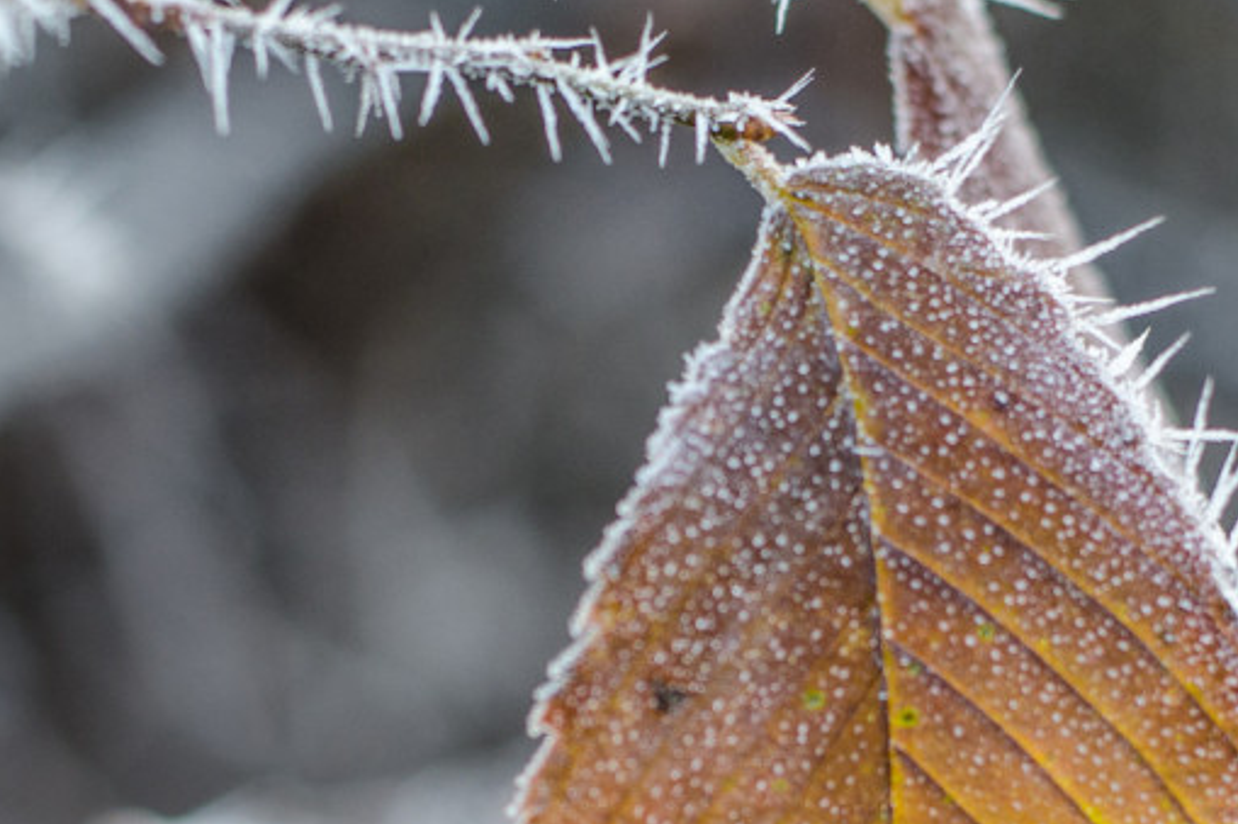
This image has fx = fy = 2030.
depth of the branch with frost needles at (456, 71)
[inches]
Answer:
roughly 4.0 in
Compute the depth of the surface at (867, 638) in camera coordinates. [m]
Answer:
roughly 0.100 m
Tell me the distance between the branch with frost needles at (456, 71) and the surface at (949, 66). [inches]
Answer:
roughly 1.1 in
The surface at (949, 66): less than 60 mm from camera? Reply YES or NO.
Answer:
NO
